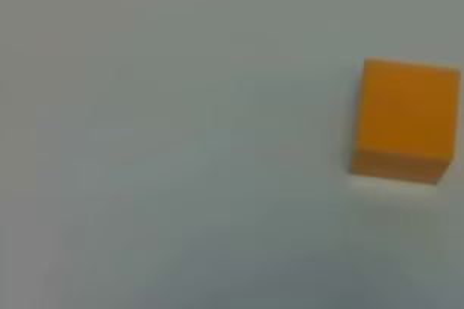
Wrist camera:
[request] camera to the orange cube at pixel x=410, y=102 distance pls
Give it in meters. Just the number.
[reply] 0.370
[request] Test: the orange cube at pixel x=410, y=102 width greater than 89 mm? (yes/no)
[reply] No.
